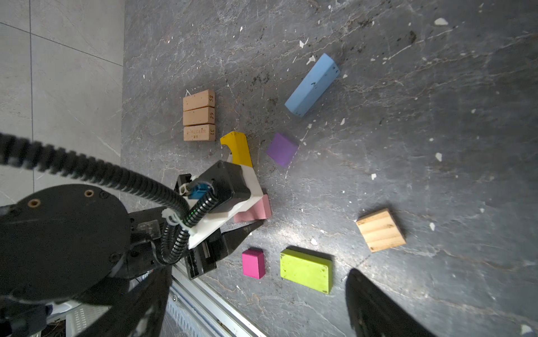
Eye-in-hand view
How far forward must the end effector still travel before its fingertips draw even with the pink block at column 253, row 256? Around 12.2 cm to go.
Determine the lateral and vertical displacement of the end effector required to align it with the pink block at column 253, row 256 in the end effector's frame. You'd move 0.5 cm left and 13.5 cm down.
